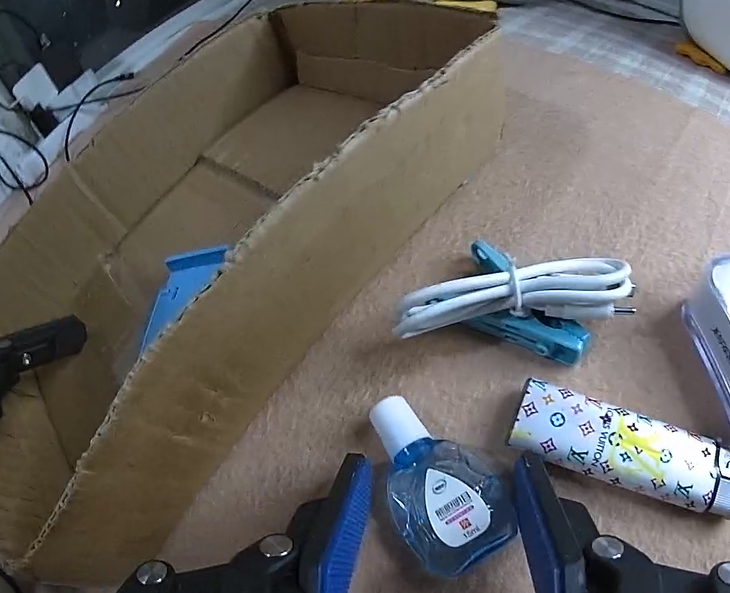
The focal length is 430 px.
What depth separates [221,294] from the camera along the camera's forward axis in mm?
99

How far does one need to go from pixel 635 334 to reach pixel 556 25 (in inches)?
10.76

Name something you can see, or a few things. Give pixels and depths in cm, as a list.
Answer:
- box (328,207): 11.4 cm
- small blue liquid bottle (448,512): 9.7 cm
- teal clip (536,339): 12.6 cm
- stand (182,289): 17.8 cm
- patterned tube (630,446): 9.9 cm

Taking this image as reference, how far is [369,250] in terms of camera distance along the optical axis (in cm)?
14.6

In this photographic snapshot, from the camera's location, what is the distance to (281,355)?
13.7 cm

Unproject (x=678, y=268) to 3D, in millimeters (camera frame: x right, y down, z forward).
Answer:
(120, -15, 134)

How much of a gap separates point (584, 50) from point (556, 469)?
276mm

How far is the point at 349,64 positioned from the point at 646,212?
0.17m

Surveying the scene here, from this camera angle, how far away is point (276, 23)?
228mm

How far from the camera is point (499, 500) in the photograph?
0.10m

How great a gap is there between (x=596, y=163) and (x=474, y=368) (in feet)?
0.39

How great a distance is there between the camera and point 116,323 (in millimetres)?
190

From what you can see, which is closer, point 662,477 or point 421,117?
point 662,477

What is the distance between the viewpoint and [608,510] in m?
0.10

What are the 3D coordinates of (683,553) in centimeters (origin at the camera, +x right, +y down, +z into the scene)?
(9.3, 7.6, 8.4)

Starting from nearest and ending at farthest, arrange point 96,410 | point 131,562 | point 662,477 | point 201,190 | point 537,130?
point 662,477, point 131,562, point 96,410, point 537,130, point 201,190

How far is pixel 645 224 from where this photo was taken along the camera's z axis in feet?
0.49

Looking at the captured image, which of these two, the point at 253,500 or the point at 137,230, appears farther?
the point at 137,230
